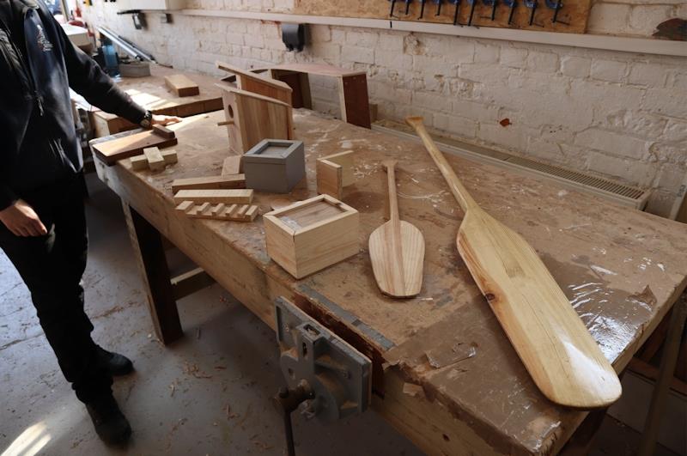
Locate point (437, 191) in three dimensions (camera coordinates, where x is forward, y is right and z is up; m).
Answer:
(1.36, 0.27, 0.10)

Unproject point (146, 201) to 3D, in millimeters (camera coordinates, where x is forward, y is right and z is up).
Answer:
(1518, -634, 86)

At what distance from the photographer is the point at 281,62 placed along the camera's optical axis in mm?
2941

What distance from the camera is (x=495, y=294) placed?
88 centimetres

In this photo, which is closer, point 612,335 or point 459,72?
point 612,335

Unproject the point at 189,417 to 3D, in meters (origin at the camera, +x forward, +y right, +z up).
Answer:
(1.79, -0.59, -0.72)

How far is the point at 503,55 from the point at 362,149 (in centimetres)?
75

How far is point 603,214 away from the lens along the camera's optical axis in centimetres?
122

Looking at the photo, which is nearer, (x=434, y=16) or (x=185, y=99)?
(x=434, y=16)

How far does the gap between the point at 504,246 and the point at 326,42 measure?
197 cm

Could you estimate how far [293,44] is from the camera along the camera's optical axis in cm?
272

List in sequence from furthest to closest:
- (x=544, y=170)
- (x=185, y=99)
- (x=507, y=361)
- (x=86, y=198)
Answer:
(x=86, y=198) → (x=185, y=99) → (x=544, y=170) → (x=507, y=361)

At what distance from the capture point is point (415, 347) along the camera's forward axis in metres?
0.79

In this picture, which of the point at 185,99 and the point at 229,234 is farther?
the point at 185,99

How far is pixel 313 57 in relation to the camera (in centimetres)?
272

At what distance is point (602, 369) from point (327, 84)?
2325 millimetres

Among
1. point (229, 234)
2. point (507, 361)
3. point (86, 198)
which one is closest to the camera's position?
point (507, 361)

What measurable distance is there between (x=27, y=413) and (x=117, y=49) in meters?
3.62

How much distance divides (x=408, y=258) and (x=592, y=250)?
0.43m

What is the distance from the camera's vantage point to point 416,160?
1592 mm

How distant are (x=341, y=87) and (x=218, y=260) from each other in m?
1.19

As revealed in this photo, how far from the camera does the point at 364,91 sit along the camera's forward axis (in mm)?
2213

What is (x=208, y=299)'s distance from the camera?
98.3 inches
